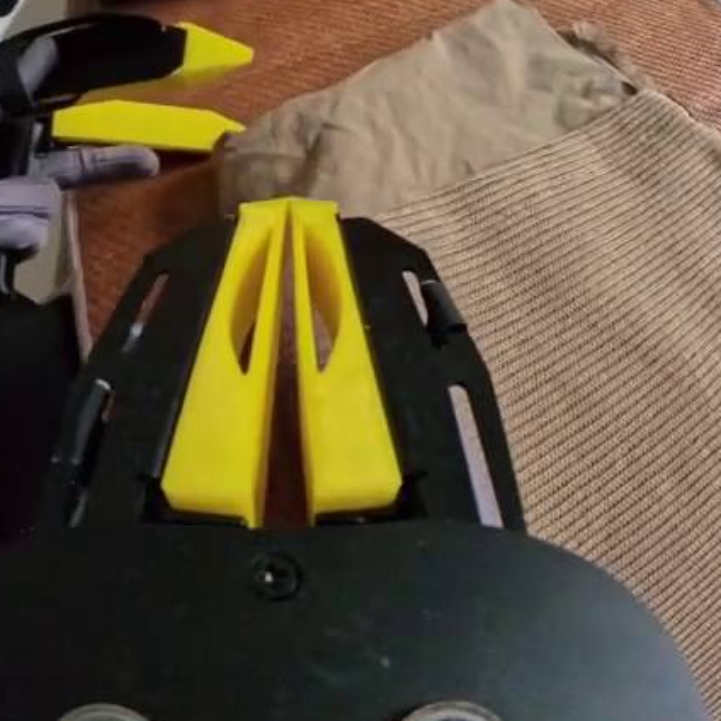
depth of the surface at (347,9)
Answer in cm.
About 43.9 centimetres

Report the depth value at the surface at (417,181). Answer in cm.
About 33.0 centimetres

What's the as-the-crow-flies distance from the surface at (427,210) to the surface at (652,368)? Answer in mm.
About 189 millimetres

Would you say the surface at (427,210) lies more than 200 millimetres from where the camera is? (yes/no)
Yes

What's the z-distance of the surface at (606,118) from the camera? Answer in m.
About 0.348 metres

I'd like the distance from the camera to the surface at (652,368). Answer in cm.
About 29.4 centimetres

